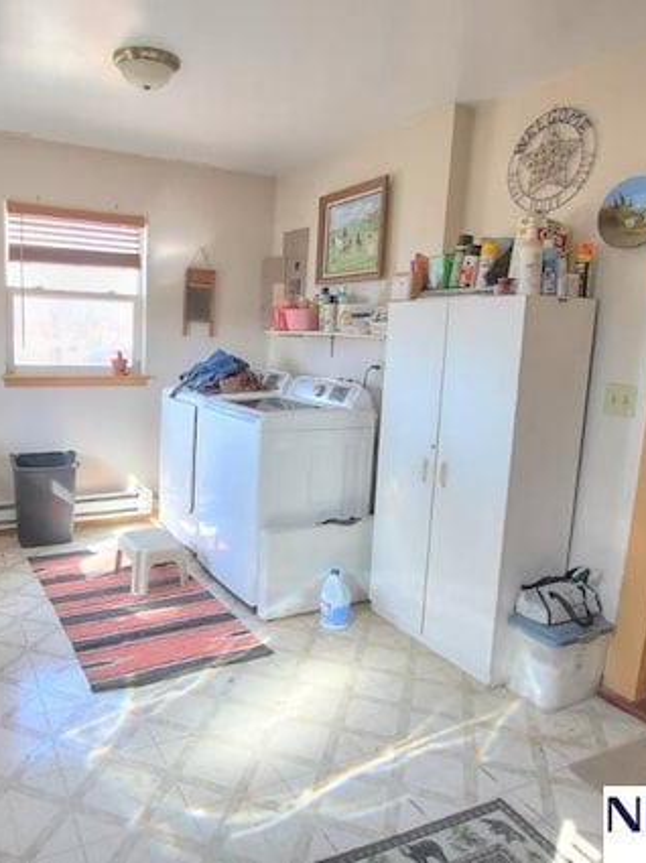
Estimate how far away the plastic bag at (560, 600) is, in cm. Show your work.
Edge pixels: (514, 603), (601, 603)
Physical size ≈ 32.0 cm
Apparent size = 601 - 514 = 87 px
Focal length ≈ 630 px
Depth = focal length * physical size / apparent size = 630 * 32.0 / 87 = 231.7 cm
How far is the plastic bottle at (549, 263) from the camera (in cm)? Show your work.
Edge pixels: (551, 239), (548, 295)
Physical size ≈ 20.1 cm
Apparent size = sqrt((551 - 548)^2 + (295 - 239)^2) = 56 px
Depth = focal length * physical size / apparent size = 630 * 20.1 / 56 = 226.1 cm
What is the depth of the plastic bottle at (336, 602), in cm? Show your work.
Edge pixels: (336, 567), (336, 630)
Physical size ≈ 28.2 cm
Apparent size = 630 - 567 = 63 px
Depth = focal length * physical size / apparent size = 630 * 28.2 / 63 = 282.0 cm
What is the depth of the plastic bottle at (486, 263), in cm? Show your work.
Edge pixels: (489, 237), (479, 290)
Physical size ≈ 20.7 cm
Apparent size = sqrt((489 - 479)^2 + (290 - 237)^2) = 54 px
Depth = focal length * physical size / apparent size = 630 * 20.7 / 54 = 241.5 cm
